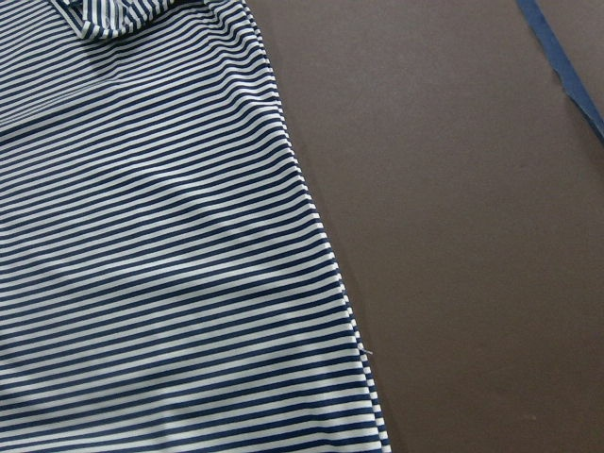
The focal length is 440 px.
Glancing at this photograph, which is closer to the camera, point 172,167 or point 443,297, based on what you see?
point 443,297

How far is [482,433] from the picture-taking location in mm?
209

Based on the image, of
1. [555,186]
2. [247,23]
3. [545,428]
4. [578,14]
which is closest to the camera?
[545,428]

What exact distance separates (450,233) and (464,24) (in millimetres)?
133

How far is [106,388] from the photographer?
25.4 cm

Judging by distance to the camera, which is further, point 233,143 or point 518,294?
point 233,143

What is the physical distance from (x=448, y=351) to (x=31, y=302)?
10.11 inches

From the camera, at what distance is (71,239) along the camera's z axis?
287 millimetres

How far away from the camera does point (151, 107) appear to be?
29.9 centimetres

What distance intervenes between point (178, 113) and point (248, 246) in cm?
10.8

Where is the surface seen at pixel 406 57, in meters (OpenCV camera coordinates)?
(0.064, -0.104, 0.270)

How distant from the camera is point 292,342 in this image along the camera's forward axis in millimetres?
236

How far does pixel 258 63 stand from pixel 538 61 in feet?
0.555

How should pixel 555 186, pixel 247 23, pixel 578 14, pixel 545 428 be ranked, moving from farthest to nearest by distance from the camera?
pixel 247 23 → pixel 578 14 → pixel 555 186 → pixel 545 428

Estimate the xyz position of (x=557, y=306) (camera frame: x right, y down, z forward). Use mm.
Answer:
(126, 40, 216)

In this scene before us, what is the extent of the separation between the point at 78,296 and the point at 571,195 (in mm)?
292

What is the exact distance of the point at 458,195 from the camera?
241 millimetres

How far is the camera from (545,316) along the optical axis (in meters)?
0.216

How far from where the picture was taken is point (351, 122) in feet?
0.875

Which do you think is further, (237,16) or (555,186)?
(237,16)

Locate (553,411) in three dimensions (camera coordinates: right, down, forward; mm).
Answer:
(118, 88, 205)

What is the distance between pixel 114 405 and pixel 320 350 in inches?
4.92

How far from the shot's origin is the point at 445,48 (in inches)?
10.45
